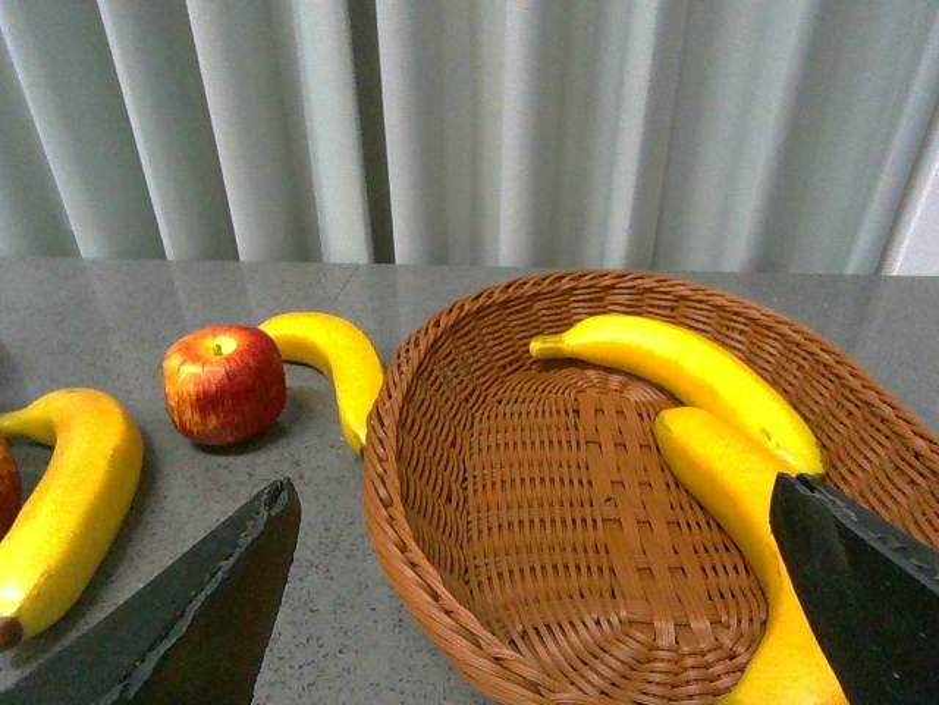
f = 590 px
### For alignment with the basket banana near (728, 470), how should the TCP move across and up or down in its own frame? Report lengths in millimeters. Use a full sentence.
In the tool frame, pointing the fingers straight at the basket banana near (728, 470) calls for a shift of 113 millimeters right and 113 millimeters down.

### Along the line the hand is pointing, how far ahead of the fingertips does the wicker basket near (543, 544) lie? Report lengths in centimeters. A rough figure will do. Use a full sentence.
Projected onto the approach axis, the distance from the fingertips to the wicker basket near (543, 544) comes to 12 centimeters.

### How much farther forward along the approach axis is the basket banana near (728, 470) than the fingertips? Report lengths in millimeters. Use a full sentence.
Moving straight along its axis, the tool tip reaches the level of the basket banana near (728, 470) after 136 millimeters.

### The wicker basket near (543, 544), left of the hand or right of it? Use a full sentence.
The wicker basket near (543, 544) lies to the gripper's right.

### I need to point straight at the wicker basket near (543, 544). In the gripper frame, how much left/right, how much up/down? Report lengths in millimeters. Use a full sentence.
In the gripper frame, pointing the fingers straight at the wicker basket near (543, 544) calls for a shift of 26 millimeters right and 145 millimeters down.

